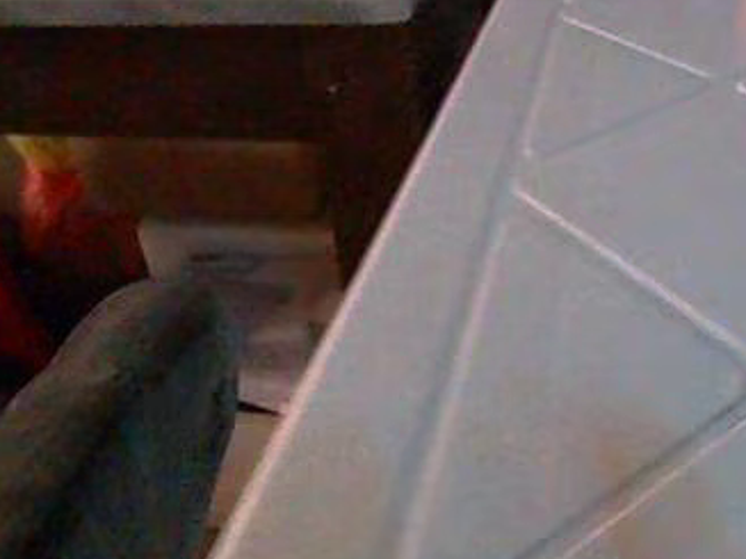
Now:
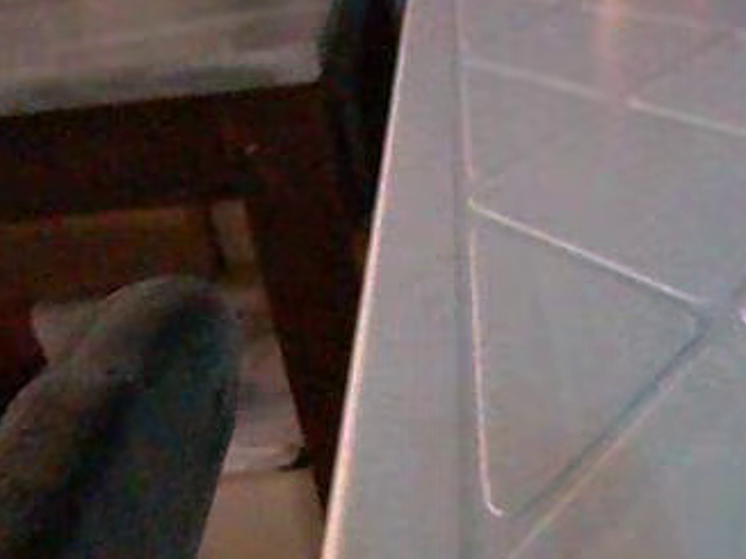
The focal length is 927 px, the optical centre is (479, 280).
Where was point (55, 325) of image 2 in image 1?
[159, 239]
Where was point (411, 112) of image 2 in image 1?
[486, 71]
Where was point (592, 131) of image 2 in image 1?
[684, 116]
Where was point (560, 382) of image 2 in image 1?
[547, 436]
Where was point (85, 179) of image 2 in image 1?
[164, 101]
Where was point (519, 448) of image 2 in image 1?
[467, 520]
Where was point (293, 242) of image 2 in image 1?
[369, 195]
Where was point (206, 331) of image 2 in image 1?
on the gripper
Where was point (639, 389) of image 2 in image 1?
[645, 464]
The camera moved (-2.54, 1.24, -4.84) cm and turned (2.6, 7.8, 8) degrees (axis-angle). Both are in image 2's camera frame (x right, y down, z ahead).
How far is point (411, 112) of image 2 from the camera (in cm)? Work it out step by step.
In image 1: (486, 71)
Lens distortion: small
With the camera's turn undone = (486, 71) rotated by (-2.6, -7.8, -8) degrees = (334, 123)
Parallax in x = 334 - 411 = -77 px
Pixels from centre = 334 - 479 = -145 px
Depth = (focal length * move right - pixels from centre * move ahead) / parallax = (927 * (-2.54) - (-145) * (-4.84)) / (-77) = (-2354.58 - 701.8) / (-77) = -3056.38 / (-77) = 39.7 cm
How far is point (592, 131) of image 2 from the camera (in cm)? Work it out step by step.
In image 1: (684, 116)
Lens distortion: small
With the camera's turn undone = (684, 116) rotated by (-2.6, -7.8, -8) degrees = (533, 144)
Parallax in x = 533 - 592 = -59 px
Pixels from centre = 533 - 479 = 54 px
Depth = (focal length * move right - pixels from centre * move ahead) / parallax = (927 * (-2.54) - 54 * (-4.84)) / (-59) = (-2354.58 - (-261.36)) / (-59) = -2093.22 / (-59) = 35.5 cm
